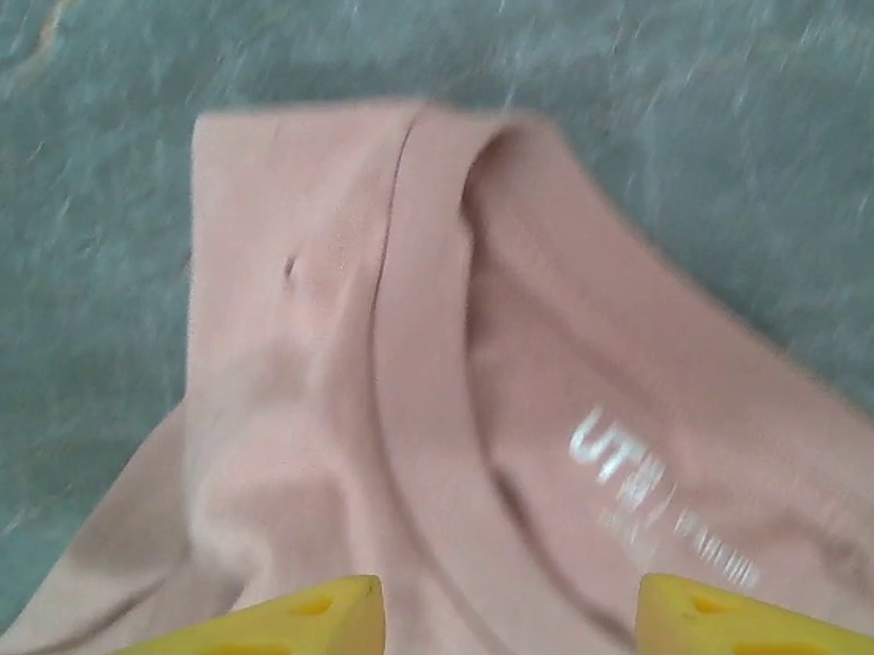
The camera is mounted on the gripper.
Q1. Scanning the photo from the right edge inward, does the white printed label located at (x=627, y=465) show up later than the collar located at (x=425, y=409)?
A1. no

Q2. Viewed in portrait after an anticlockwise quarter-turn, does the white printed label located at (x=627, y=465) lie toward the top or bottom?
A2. top

